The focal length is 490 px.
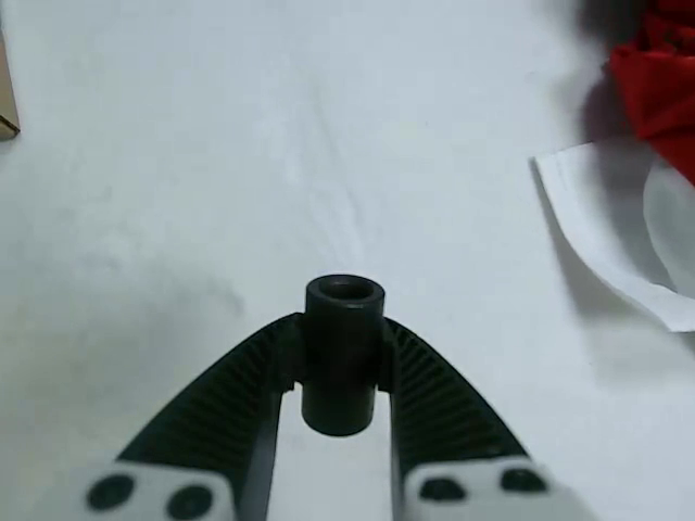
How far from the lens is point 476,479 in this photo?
0.08 metres

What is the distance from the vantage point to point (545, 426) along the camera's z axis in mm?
235

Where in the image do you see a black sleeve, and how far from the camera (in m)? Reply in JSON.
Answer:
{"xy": [342, 346], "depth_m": 0.128}

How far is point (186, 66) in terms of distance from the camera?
0.27m

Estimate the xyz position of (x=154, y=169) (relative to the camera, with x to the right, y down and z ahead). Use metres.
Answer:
(-0.104, -0.047, 0.254)

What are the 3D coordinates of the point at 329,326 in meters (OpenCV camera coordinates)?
(-0.007, 0.017, 0.127)

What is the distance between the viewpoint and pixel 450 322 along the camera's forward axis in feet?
0.80

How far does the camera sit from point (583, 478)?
23.1cm

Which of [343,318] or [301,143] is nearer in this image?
[343,318]

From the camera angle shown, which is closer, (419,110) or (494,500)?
(494,500)

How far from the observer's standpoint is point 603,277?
0.801 ft

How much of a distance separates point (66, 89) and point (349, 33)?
0.15 m

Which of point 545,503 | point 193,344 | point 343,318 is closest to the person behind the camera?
point 545,503

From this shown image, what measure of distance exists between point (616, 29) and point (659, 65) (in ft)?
0.24

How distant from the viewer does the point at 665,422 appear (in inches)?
9.35

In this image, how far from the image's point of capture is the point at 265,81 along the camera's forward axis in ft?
0.87

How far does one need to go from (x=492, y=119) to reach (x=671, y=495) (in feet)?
0.67

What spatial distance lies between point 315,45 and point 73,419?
22.6cm
